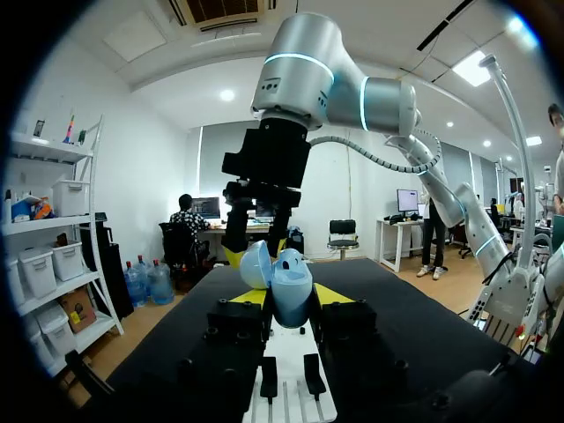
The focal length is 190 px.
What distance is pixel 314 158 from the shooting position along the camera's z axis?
2.970 metres

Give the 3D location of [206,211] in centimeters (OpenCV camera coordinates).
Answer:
(-129.4, -5.1, 264.6)

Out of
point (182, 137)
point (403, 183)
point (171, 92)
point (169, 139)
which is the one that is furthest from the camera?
point (403, 183)

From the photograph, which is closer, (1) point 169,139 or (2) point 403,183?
(1) point 169,139

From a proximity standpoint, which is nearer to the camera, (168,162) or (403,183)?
(168,162)

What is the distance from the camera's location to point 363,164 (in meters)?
2.989

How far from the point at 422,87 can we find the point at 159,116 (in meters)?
3.651

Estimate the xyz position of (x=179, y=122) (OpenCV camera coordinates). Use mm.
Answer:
(-1904, -1574, 2462)

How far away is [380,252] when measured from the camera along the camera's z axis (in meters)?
2.762

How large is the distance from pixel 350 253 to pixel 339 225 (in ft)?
3.555

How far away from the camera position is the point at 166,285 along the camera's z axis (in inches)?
59.80

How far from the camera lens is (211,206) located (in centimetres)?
265.9

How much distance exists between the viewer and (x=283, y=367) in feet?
0.697

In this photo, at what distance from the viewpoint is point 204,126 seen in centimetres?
284.4

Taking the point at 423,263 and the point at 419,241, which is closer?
the point at 423,263

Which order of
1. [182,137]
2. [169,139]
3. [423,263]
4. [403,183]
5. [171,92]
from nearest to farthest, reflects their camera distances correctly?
[171,92]
[423,263]
[169,139]
[182,137]
[403,183]

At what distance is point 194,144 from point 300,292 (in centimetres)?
349.6

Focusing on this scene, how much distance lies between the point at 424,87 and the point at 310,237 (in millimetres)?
2851

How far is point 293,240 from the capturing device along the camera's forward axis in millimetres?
2643

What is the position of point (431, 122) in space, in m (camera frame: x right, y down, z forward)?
(2.545, -1.676, 2.337)

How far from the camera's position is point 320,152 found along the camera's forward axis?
297.3cm

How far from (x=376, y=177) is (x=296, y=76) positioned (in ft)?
10.216

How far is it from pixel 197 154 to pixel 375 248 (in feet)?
11.317
